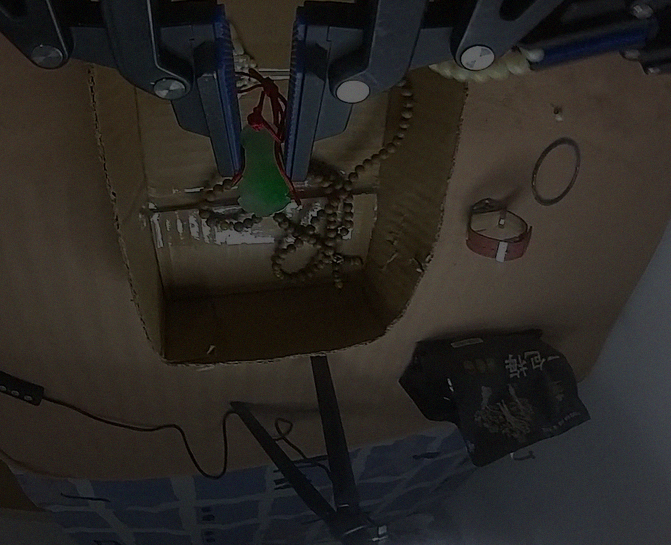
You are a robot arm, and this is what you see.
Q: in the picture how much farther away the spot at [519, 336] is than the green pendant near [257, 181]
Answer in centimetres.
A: 36.8 cm
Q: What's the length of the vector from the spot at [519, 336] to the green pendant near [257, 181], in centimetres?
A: 46.7 cm
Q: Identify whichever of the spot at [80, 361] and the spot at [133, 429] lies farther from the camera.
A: the spot at [133, 429]
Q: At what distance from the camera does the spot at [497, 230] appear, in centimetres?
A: 36.3 cm
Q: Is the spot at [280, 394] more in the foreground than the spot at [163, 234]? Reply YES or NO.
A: NO
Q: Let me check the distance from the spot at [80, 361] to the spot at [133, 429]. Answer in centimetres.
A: 11.8 cm
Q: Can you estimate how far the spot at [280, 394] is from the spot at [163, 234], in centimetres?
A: 23.3 cm
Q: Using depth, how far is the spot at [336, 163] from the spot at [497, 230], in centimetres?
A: 18.7 cm
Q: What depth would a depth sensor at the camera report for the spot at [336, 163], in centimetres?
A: 26.1 cm
